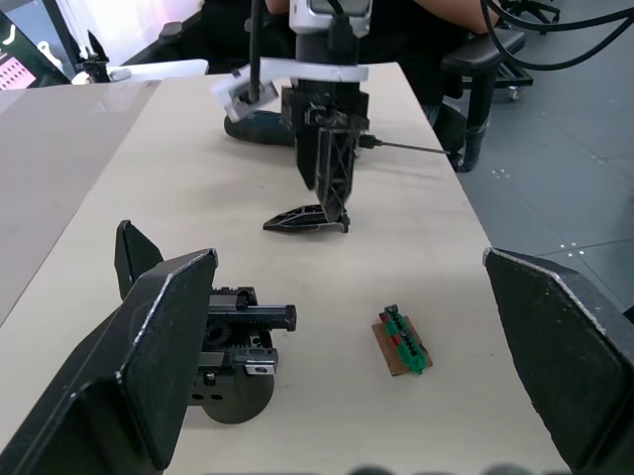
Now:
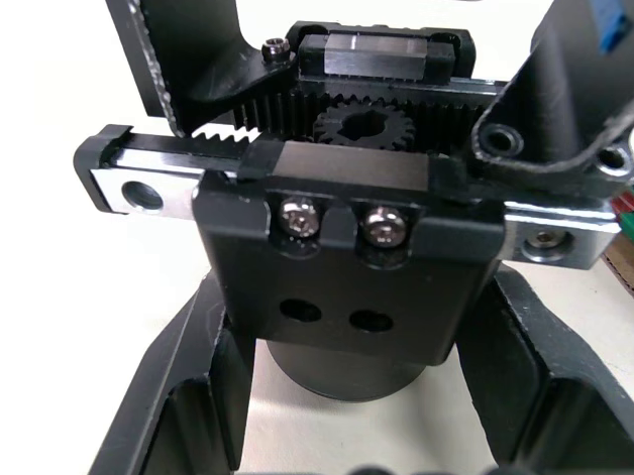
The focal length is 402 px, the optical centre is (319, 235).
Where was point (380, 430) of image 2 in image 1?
[271, 441]
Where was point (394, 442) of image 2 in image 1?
[276, 444]
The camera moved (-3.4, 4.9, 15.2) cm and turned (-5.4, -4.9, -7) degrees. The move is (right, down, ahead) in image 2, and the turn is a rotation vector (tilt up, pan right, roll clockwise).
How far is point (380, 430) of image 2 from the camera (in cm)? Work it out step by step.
Same point in image 1: (271, 441)
Lens distortion: small
Without the rotation = (271, 441) rotated by (5.4, 4.9, 7) degrees = (286, 389)
Shift in x = 286 − 380 = -94 px
Pixels from centre = 286 − 319 = -33 px
Depth = (focal length × move right − pixels from centre × move ahead) ÷ shift = (402 × (-3.4) − (-33) × 15.2) ÷ (-94) = (-1366.8 − (-501.6)) ÷ (-94) = -865.2 ÷ (-94) = 9.2 cm
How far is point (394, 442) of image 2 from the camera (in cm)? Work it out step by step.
Same point in image 1: (276, 444)
Lens distortion: small
Without the rotation = (276, 444) rotated by (5.4, 4.9, 7) degrees = (290, 392)
Shift in x = 290 − 394 = -104 px
Pixels from centre = 290 − 319 = -29 px
Depth = (focal length × move right − pixels from centre × move ahead) ÷ shift = (402 × (-3.4) − (-29) × 15.2) ÷ (-104) = (-1366.8 − (-440.8)) ÷ (-104) = -926 ÷ (-104) = 8.9 cm
